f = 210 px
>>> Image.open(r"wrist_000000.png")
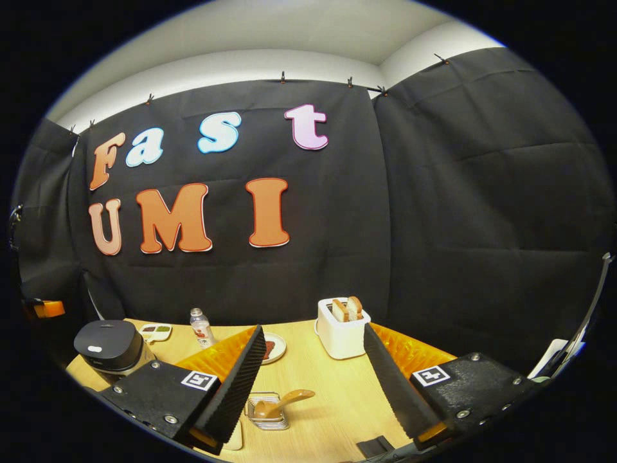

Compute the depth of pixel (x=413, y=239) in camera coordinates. 785 mm
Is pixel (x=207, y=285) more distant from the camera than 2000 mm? no
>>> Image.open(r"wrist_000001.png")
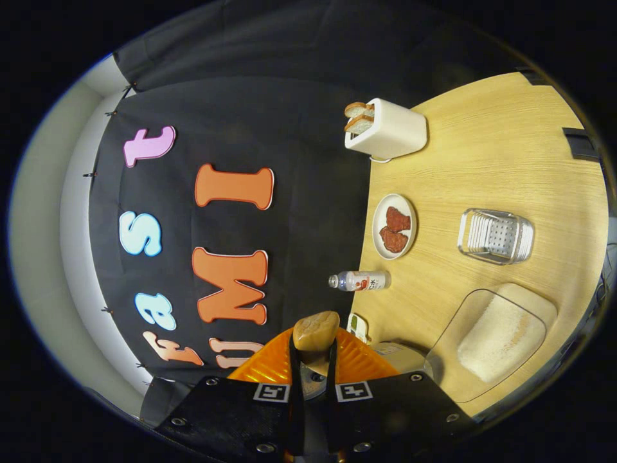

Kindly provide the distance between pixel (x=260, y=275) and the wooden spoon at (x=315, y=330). 685 mm
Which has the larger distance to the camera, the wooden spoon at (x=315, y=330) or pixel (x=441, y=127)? pixel (x=441, y=127)
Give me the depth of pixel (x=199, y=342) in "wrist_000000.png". 523 mm
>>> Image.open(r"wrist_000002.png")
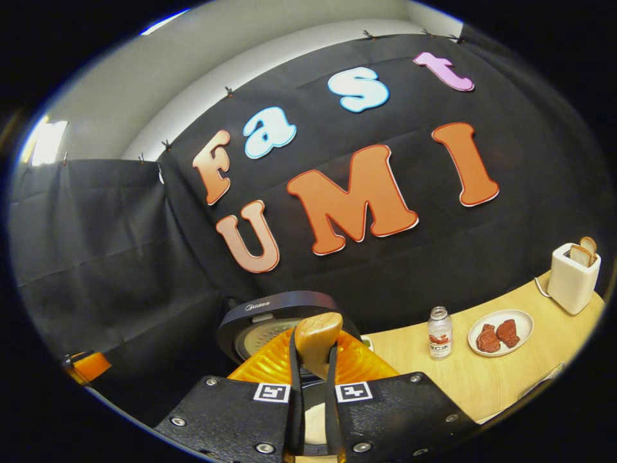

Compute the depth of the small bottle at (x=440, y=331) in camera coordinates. 343 mm
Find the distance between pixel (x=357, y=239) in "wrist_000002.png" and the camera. 647 mm
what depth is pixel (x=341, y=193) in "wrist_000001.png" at 774 mm
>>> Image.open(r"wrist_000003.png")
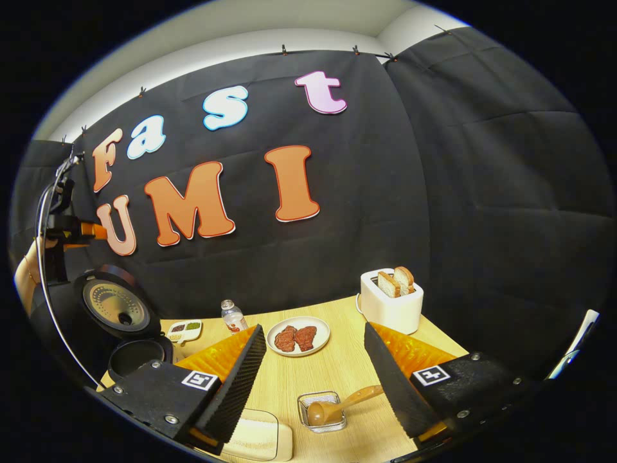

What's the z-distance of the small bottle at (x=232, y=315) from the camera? 515 mm
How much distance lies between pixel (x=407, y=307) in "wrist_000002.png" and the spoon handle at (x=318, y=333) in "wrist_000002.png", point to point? 665 mm
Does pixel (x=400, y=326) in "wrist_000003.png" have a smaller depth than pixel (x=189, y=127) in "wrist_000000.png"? yes
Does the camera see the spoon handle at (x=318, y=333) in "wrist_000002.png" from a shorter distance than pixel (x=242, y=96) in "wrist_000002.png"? yes
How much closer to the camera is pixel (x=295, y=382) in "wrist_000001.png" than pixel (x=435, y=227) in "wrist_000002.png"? 484 mm
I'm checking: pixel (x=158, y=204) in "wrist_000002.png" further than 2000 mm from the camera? no
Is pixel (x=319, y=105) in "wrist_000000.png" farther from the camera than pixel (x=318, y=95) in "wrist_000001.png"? yes
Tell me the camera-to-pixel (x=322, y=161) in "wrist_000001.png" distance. 736 mm
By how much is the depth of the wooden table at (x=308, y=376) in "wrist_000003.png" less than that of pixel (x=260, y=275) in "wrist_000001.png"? 368 mm
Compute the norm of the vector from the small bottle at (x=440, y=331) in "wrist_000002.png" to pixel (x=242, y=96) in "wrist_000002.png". 1192 mm
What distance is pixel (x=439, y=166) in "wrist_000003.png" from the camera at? 662 mm
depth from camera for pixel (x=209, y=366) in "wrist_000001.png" 776 mm
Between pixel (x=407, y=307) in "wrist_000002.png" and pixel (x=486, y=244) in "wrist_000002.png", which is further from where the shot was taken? pixel (x=407, y=307) in "wrist_000002.png"
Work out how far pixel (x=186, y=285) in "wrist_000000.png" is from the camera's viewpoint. 750 mm
